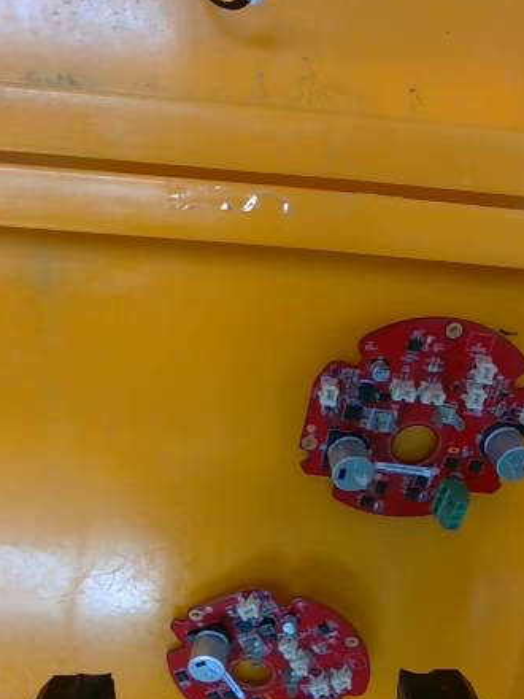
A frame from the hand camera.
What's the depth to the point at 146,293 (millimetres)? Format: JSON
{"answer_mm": 230}
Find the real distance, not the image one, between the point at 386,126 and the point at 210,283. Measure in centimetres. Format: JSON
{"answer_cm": 9.3}
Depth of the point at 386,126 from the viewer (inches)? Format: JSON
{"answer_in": 6.2}
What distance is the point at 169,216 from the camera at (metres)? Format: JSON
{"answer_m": 0.161}
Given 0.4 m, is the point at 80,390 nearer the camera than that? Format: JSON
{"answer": true}
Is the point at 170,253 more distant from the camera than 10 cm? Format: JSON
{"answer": true}
